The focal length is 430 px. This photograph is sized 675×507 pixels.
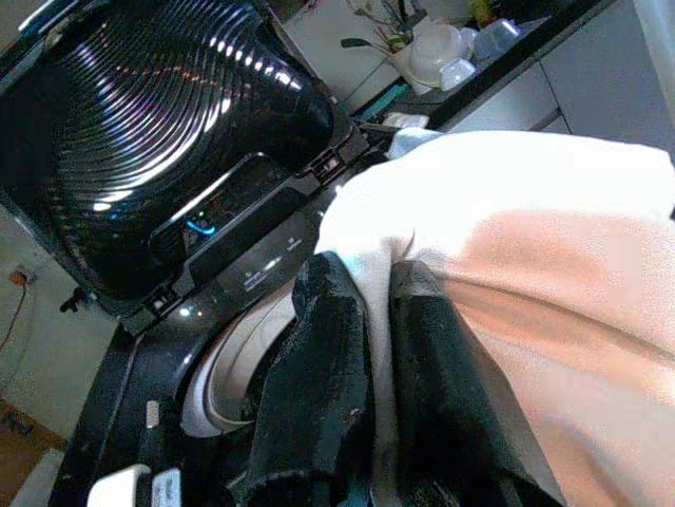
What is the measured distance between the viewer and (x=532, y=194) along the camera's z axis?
0.101 metres

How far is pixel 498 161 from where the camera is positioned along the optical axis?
0.347ft

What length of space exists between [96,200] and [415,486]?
649 mm

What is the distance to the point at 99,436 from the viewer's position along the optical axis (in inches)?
19.39

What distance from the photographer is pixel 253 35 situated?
584mm

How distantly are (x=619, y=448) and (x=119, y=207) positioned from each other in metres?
0.642

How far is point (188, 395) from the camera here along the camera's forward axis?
2.020 ft

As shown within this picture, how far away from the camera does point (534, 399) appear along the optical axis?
8.4 cm

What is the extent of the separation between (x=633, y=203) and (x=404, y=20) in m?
1.316

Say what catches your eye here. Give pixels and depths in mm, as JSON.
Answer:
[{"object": "white garment", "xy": [518, 275], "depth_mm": 98}]

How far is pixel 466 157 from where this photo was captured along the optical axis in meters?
0.108

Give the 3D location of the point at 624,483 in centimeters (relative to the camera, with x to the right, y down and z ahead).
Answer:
(4.7, 3.8, 7.0)

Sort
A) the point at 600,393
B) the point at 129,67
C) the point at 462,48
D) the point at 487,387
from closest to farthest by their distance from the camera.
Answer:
the point at 487,387 < the point at 600,393 < the point at 129,67 < the point at 462,48

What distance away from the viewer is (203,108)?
1.901ft

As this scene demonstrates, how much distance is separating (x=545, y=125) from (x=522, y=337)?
3.185 ft

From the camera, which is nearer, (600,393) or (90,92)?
(600,393)

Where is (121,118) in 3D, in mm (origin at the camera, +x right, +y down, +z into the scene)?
(-296, -177, 583)

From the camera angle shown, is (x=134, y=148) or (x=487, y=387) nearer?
(x=487, y=387)
